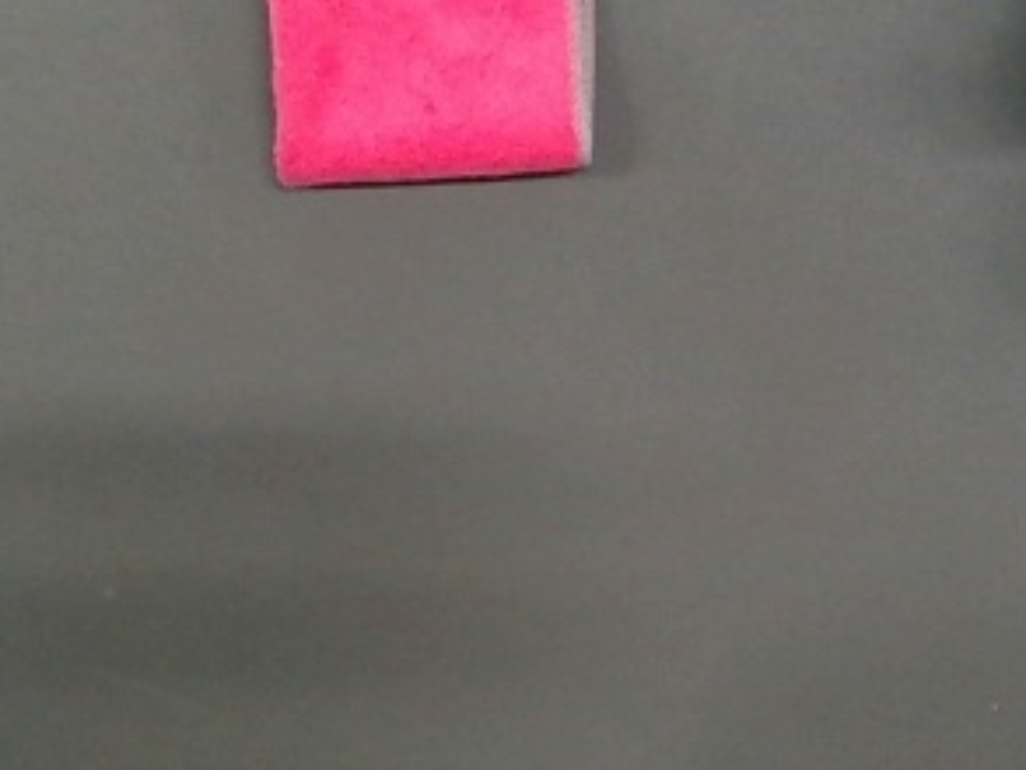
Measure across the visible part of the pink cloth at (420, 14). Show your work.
Actual size: about 11.8 cm
Opposite edges: (272, 23), (591, 5)
Size in pixels = sqrt((591 - 272)^2 + (23 - 5)^2) = 320 px
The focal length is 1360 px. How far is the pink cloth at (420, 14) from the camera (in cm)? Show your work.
Depth = focal length * actual size / size in pixels = 1360 * 11.8 / 320 = 50.2 cm
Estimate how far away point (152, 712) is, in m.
0.592
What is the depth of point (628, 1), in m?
0.515
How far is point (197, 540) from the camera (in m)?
0.572
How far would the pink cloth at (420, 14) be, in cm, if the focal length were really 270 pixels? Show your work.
Depth = focal length * actual size / size in pixels = 270 * 11.8 / 320 = 10.0 cm
